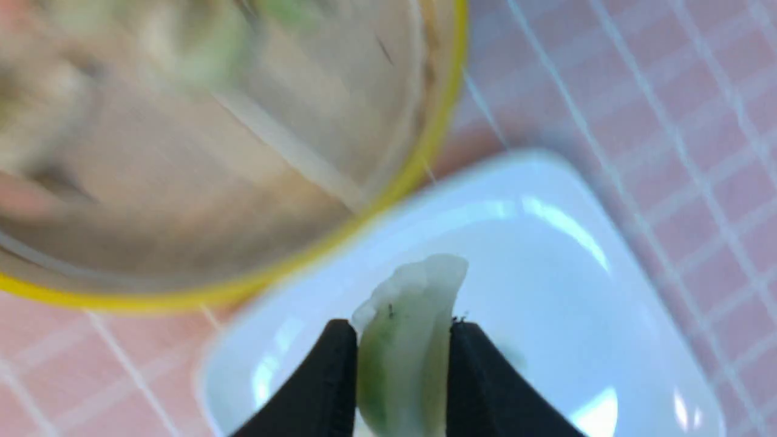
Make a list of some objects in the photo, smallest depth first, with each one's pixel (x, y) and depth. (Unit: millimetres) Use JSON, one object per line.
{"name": "bamboo steamer basket", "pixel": [220, 198], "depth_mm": 268}
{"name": "white square plate", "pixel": [551, 280], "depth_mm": 319}

